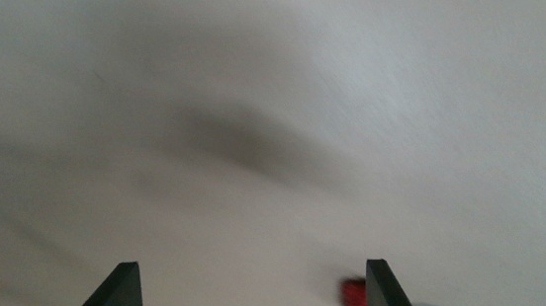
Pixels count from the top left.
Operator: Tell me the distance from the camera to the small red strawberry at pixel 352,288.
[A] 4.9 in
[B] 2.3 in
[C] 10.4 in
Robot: C
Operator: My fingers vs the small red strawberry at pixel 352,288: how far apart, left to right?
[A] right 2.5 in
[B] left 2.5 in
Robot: A
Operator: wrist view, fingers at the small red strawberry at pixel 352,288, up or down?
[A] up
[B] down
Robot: B
